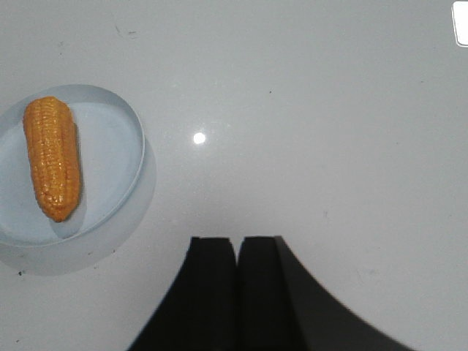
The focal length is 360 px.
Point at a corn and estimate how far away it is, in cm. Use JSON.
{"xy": [51, 157], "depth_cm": 34.0}
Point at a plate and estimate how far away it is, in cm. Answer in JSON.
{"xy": [117, 157], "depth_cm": 38.1}
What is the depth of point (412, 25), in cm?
43.2
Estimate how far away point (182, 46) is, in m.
0.445
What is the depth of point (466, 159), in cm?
35.1
